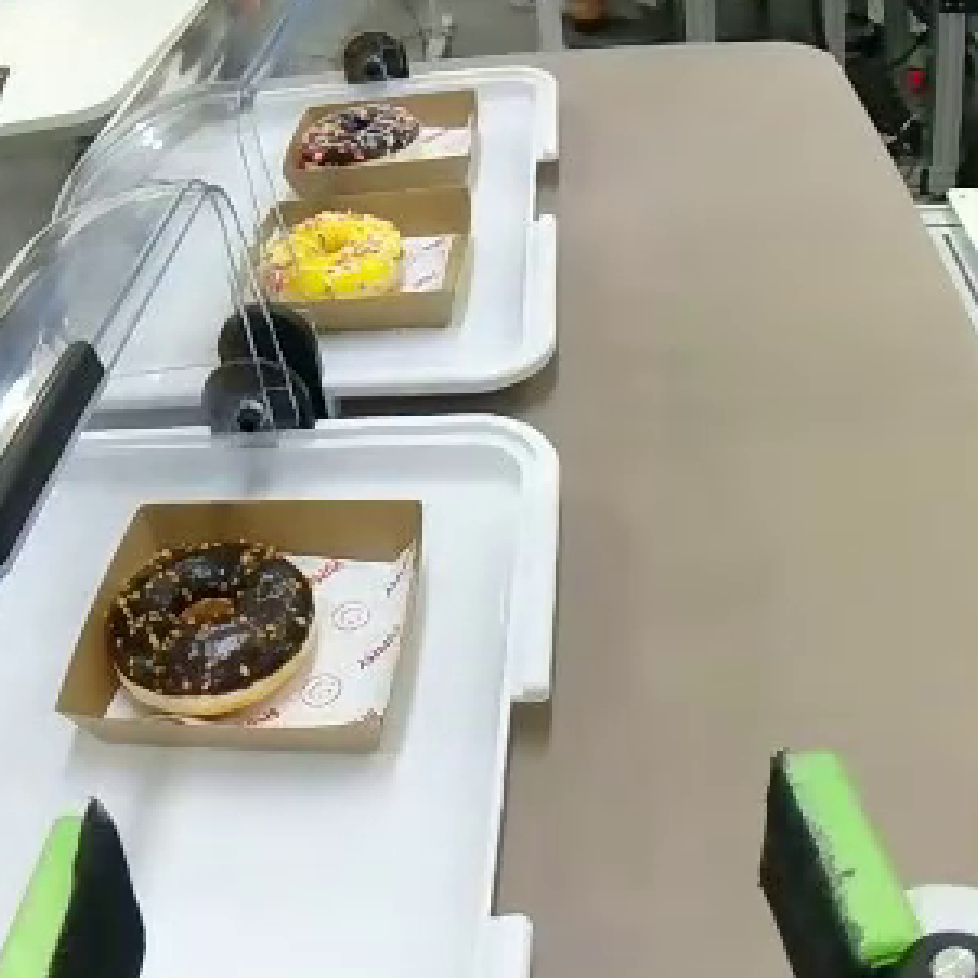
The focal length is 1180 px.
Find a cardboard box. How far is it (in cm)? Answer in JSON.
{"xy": [359, 531], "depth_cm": 55.3}
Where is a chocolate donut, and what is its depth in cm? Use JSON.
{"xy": [365, 131], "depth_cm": 86.5}
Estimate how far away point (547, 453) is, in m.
0.568
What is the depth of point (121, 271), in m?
0.438
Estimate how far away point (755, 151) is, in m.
0.833
